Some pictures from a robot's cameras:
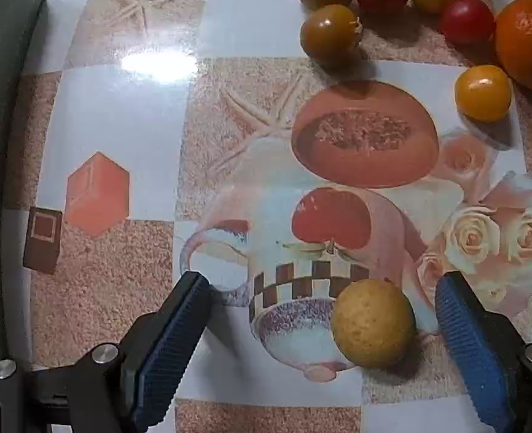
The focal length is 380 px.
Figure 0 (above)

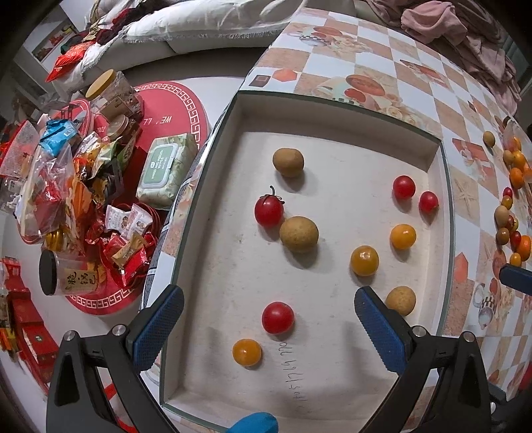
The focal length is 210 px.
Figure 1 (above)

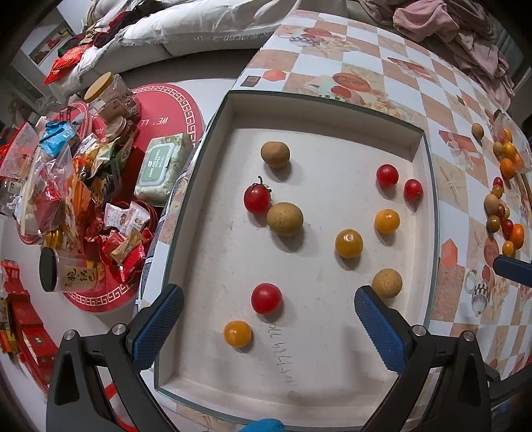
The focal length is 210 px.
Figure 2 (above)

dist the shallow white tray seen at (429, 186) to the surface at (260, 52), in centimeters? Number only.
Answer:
29.7
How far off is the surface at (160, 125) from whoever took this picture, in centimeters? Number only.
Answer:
45.8
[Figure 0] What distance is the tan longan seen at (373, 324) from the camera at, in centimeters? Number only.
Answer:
10.0
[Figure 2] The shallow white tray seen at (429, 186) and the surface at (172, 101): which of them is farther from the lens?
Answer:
surface at (172, 101)
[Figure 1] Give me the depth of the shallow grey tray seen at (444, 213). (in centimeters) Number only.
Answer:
13.2
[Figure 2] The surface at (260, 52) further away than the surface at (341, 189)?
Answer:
Yes.
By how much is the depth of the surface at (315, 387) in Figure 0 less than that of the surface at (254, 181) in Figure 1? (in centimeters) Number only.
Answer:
5.3
